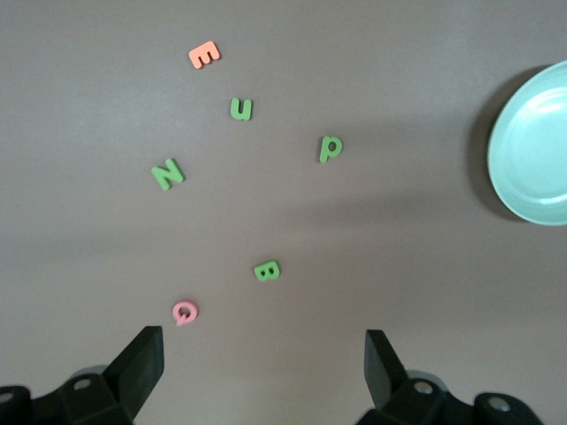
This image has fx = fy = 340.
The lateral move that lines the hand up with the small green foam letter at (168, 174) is 0.136 m left.
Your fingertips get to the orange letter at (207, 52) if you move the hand 0.081 m left, 0.230 m up and 0.252 m forward.
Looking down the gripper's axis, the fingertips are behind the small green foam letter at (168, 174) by 0.270 m.
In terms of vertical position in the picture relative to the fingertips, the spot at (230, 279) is further up.
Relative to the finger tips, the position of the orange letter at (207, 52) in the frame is higher.
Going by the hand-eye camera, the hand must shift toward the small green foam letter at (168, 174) up.
